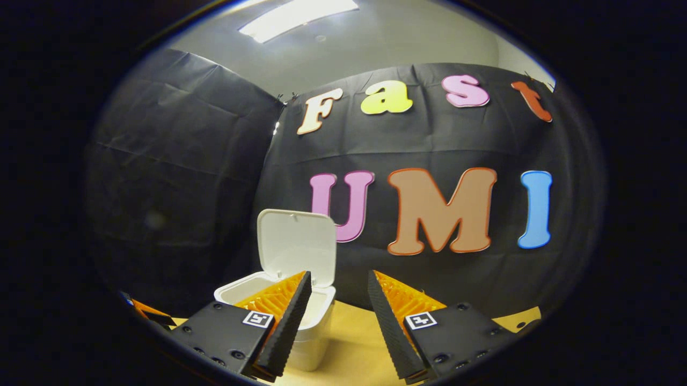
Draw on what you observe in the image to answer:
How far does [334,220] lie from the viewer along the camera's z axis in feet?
2.22

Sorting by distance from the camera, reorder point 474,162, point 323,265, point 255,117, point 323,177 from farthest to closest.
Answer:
point 255,117 > point 323,177 > point 474,162 > point 323,265

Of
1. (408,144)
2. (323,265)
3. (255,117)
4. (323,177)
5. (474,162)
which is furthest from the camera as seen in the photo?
(255,117)

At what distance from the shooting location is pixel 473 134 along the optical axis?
16.68 inches

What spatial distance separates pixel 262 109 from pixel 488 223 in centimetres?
138.0

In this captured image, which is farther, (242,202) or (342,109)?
(242,202)

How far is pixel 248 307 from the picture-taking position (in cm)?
7.8

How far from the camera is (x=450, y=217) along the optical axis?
45.9 cm

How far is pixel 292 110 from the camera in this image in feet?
3.29

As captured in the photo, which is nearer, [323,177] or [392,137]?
[392,137]

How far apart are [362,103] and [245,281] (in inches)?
35.56

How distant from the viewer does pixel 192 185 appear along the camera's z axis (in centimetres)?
69.1

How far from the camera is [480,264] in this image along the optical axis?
38.8 cm

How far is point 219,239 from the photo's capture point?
763 millimetres

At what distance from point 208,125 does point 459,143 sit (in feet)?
4.05

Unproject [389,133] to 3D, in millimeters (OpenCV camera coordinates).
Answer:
(198, -336, 607)

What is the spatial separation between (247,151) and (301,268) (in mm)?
885

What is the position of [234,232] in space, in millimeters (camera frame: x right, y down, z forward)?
(-569, 142, 848)

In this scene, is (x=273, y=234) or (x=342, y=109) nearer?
(x=273, y=234)

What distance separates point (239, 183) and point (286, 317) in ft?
3.20

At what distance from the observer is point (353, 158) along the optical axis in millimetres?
666

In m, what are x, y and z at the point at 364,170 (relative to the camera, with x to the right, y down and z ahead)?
(0.098, -0.164, 0.634)
